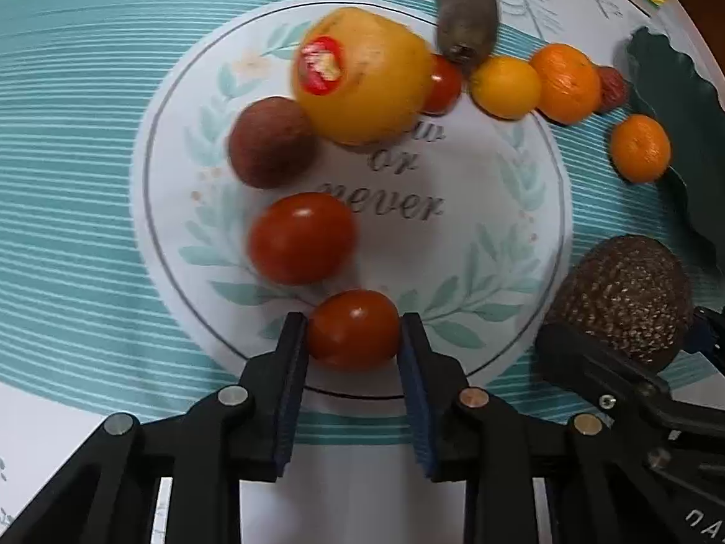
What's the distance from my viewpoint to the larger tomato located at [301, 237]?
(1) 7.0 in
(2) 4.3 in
2
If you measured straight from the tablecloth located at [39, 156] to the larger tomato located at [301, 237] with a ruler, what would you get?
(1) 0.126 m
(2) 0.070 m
1
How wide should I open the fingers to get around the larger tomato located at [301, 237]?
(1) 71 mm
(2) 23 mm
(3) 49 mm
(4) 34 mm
4
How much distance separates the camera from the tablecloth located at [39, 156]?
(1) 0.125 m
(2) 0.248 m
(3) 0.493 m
1
